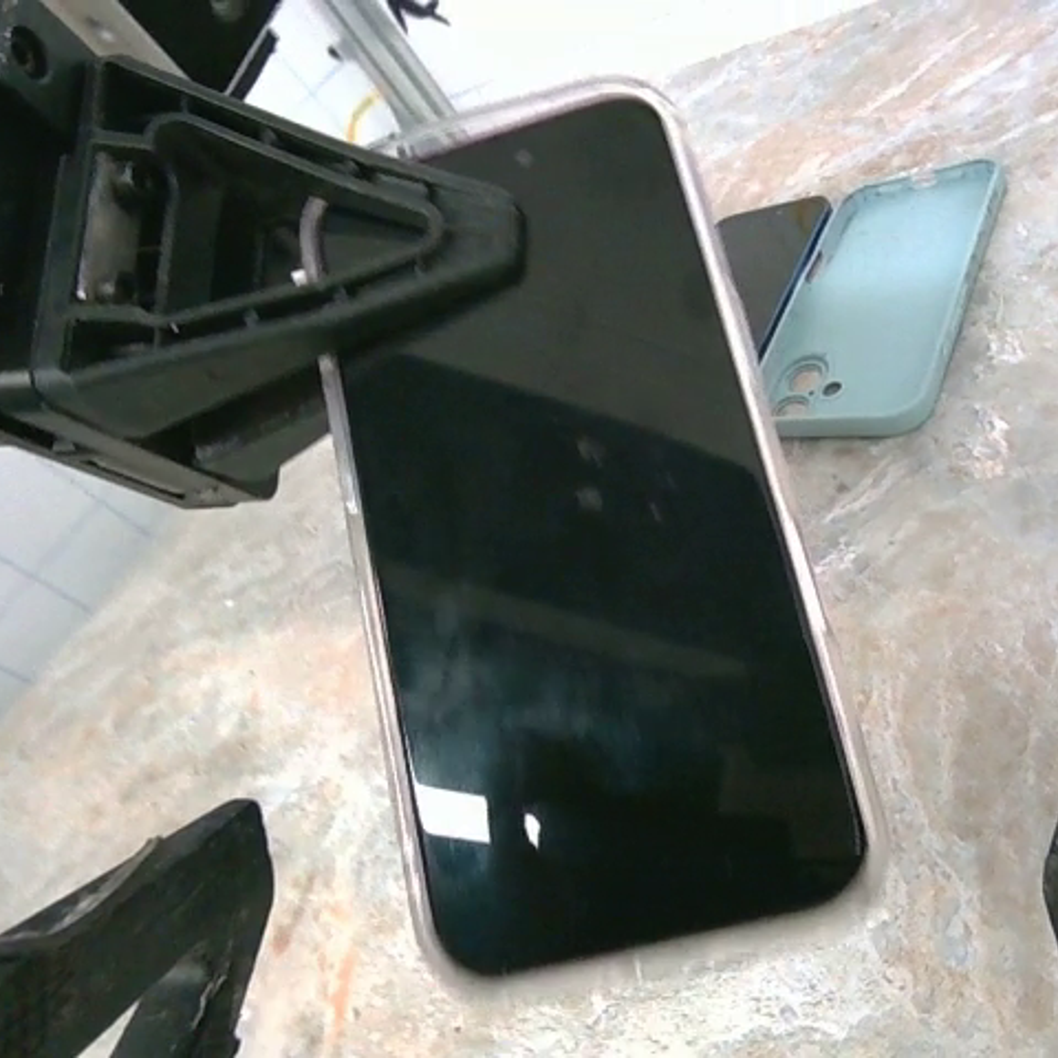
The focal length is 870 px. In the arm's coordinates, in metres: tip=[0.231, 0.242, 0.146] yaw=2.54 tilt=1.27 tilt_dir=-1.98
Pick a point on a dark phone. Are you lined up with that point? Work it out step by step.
Dark phone: pixel (779, 254)
Where the gripper would land if lowered vertically: (819, 957)
Gap right in the picture ≈ -0.008 m
Gap up in the picture ≈ 0.329 m
Picture right, in the arm's axes = (cos(yaw), sin(yaw)) = (cos(2.54), sin(2.54)) = (-0.824, 0.566)
Picture up, in the arm's axes = (-sin(yaw), cos(yaw)) = (-0.566, -0.824)
Move = gap right × picture right + gap up × picture up = -0.008 × (-0.824, 0.566) + 0.329 × (-0.566, -0.824) = (-0.180, -0.276) m
New position = tip + move = (0.231, 0.242) + (-0.180, -0.276) = (0.051, -0.034) m
Distance to move = √((-0.180)² + (-0.276)²) = 0.330 m
Lined up (within 0.02 m)? 0.330 ≥ 0.02, so no
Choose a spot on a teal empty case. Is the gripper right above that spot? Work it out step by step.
Teal empty case: pixel (891, 296)
Where the gripper would land if lowered vertically: (819, 957)
Gap right in the picture ≈ 0.033 m
Gap up in the picture ≈ 0.271 m
Picture right, in the arm's axes = (cos(yaw), sin(yaw)) = (cos(2.54), sin(2.54)) = (-0.824, 0.566)
Picture up, in the arm's axes = (-sin(yaw), cos(yaw)) = (-0.566, -0.824)
Move = gap right × picture right + gap up × picture up = 0.033 × (-0.824, 0.566) + 0.271 × (-0.566, -0.824) = (-0.181, -0.205) m
New position = tip + move = (0.231, 0.242) + (-0.181, -0.205) = (0.050, 0.037) m
Distance to move = √((-0.181)² + (-0.205)²) = 0.273 m
Lined up (within 0.02 m)? 0.273 ≥ 0.02, so no
